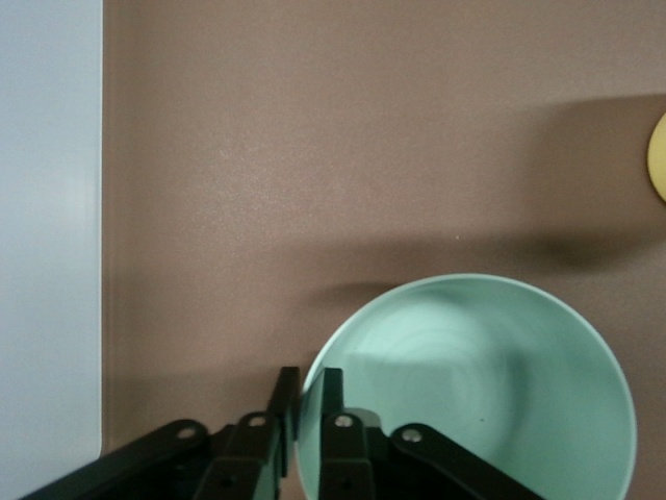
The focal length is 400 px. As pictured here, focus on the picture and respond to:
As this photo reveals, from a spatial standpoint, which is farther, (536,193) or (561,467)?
(536,193)

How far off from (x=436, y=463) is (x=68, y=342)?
0.17m

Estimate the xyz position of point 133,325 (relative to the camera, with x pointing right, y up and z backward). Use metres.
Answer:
(-0.095, -0.033, -0.187)

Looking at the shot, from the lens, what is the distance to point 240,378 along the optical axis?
188mm

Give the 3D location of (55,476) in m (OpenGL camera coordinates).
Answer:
(-0.133, -0.105, -0.190)

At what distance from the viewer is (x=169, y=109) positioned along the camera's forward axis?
0.18 meters

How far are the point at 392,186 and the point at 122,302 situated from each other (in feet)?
0.45

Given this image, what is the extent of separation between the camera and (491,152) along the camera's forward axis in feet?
0.59

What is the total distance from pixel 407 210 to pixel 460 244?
0.093 ft

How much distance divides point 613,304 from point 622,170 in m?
0.06

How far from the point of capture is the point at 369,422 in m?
0.15

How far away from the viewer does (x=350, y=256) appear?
18.4cm

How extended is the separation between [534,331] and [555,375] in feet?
0.06

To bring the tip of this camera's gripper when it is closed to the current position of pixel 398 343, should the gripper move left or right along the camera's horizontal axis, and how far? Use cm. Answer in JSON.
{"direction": "right", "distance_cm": 3.8}

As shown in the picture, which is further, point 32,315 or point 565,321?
point 32,315

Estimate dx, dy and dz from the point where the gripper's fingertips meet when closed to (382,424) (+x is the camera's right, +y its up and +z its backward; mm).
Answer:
(32, -16, -22)

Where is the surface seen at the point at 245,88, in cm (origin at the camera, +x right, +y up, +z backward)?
(-4.1, 7.5, -18.1)

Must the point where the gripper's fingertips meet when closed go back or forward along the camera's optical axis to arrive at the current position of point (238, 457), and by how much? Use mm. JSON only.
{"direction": "back", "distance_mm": 70}

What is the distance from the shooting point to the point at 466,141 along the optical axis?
0.589 feet

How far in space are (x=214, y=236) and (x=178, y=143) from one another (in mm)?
46

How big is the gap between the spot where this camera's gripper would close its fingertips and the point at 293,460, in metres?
0.04

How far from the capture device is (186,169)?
0.601 feet

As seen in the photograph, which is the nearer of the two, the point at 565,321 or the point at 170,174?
the point at 565,321

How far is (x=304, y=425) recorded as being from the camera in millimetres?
143

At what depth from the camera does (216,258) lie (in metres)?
0.18
